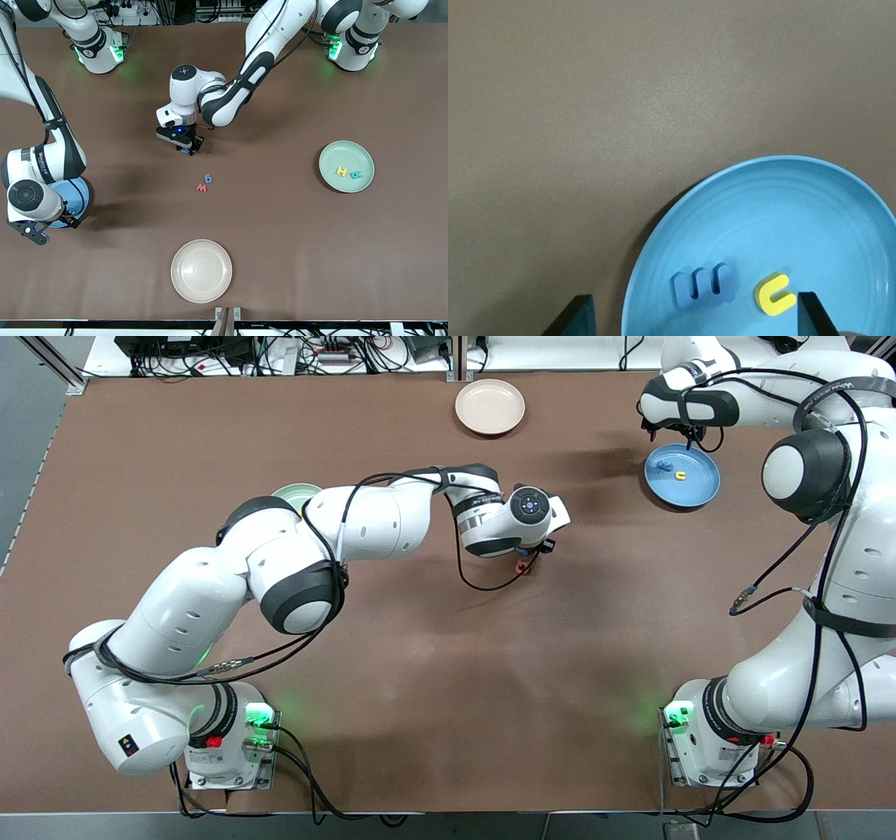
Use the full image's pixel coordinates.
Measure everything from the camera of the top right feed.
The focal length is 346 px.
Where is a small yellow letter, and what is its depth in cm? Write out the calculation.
Position in the image: (777, 299)
Edges: (767, 277), (782, 312)
Apparent span = √((782 - 767)² + (312 - 277)²) = 38 px
Actual span ≈ 2.4 cm
Depth = focal length × actual span / apparent span = 346 × 2.4 / 38 = 21.9 cm
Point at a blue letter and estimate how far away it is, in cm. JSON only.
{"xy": [702, 288], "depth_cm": 20.9}
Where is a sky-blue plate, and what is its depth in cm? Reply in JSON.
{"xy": [770, 274], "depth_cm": 22.7}
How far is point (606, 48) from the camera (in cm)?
20.6
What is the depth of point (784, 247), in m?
0.23
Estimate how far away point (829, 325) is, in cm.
11.9
